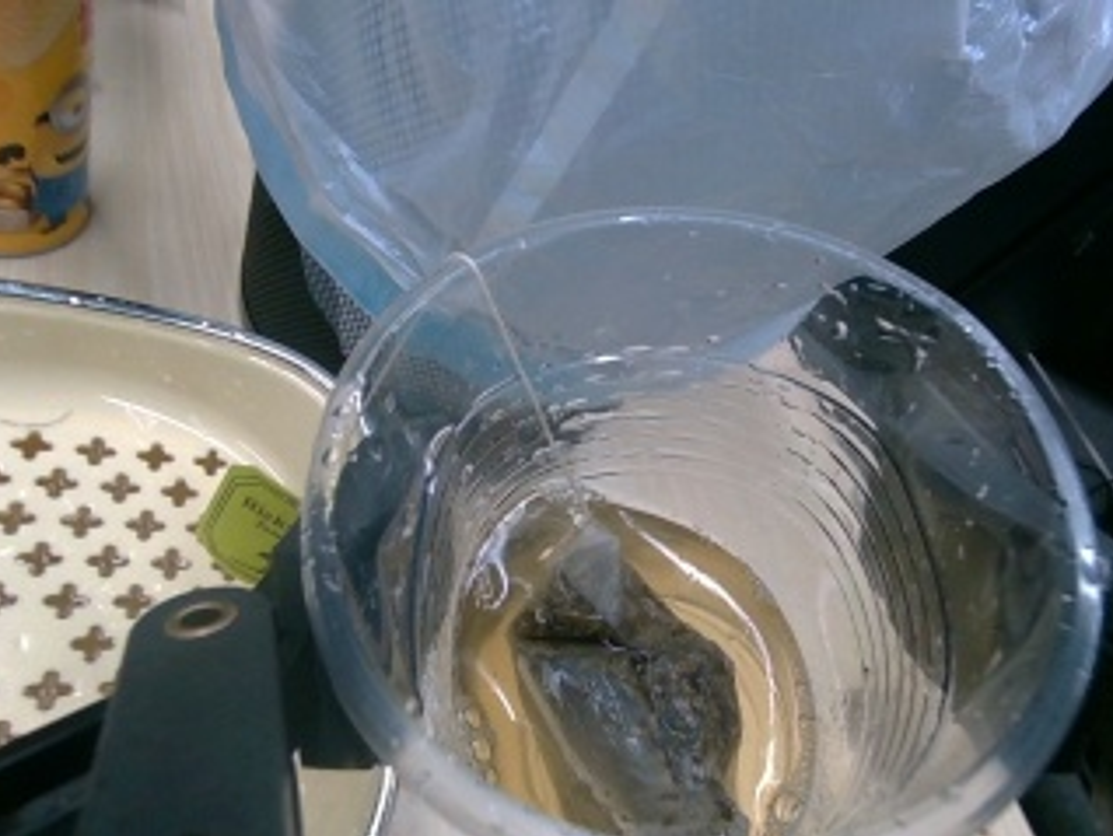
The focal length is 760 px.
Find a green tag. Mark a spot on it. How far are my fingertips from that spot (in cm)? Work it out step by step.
Where the fingertips would meet: at (650, 463), depth ~ 11.2 cm
Green tag: at (243, 519), depth ~ 18.7 cm
Ahead = object depth - fingertip depth = 18.7 - 11.2 = 7.5 cm
Right of the fingertips ~ -9.4 cm
Down from the fingertips ~ 1.8 cm
Straight-line distance = sqrt(ahead**2 + right**2 + down**2) = sqrt(7.5**2 + (-9.4)**2 + 1.8**2) = 12.2 cm
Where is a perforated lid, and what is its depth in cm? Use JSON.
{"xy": [8, 540], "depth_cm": 16.2}
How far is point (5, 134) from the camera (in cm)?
26.0
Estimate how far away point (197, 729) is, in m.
0.056
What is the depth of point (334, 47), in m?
0.195
